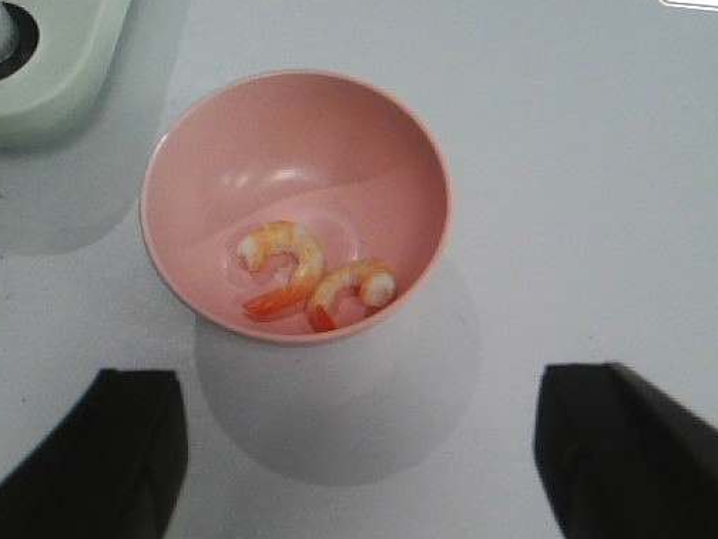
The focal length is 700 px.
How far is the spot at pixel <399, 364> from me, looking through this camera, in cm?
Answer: 33.7 cm
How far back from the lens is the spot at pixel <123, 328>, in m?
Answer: 0.337 m
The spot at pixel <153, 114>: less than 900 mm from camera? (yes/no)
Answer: yes
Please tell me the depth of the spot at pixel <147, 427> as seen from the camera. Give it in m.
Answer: 0.092 m
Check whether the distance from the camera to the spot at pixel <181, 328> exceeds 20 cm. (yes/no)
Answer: yes
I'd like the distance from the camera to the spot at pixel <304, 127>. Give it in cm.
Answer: 34.5 cm
